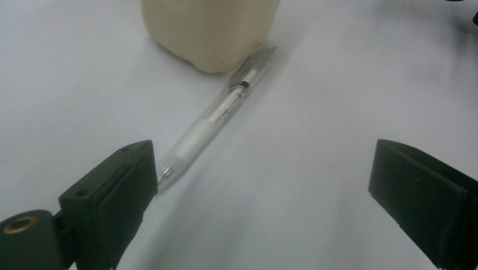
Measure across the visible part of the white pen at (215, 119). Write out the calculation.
Real size ~ 1.7 cm
Edges: (205, 110), (223, 125)
Size in pixels = sqrt((223 - 205)**2 + (125 - 110)**2) = 23 px
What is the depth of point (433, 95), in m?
0.222
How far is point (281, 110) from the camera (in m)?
0.181
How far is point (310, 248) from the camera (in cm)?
13.6
